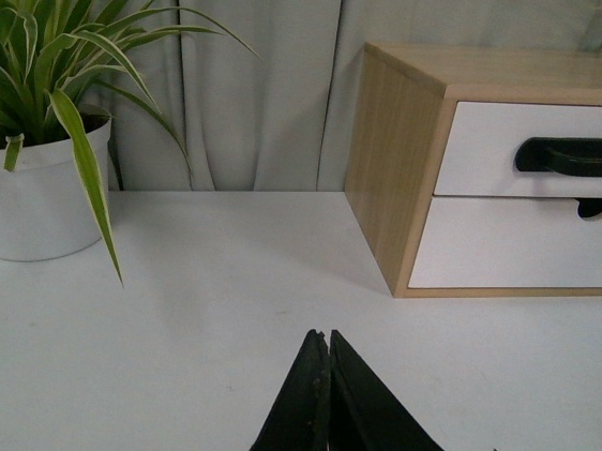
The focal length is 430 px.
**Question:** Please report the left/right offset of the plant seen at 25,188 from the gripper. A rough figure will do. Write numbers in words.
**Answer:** twenty-five centimetres to the left

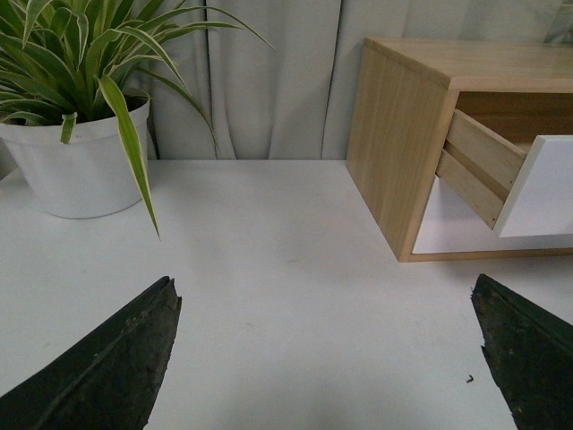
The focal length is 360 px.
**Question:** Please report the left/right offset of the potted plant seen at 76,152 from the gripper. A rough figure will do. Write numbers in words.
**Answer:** twenty-five centimetres to the left

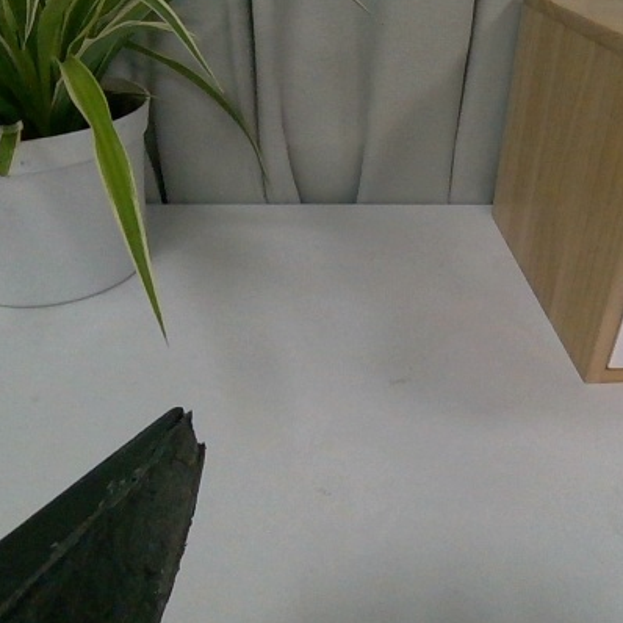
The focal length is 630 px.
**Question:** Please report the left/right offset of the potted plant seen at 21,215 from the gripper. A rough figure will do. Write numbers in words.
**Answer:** twenty-five centimetres to the left

